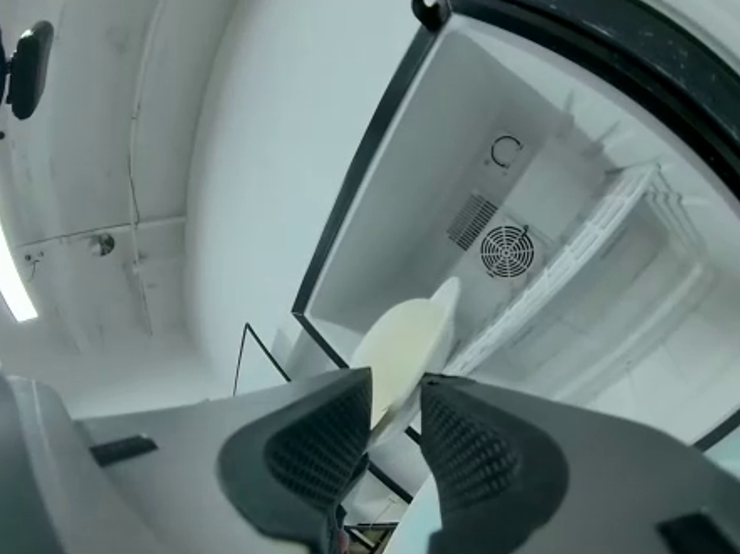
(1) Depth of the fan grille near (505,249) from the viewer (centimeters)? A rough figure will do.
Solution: I'd say 36 cm.
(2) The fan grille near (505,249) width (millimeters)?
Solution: roughly 79 mm
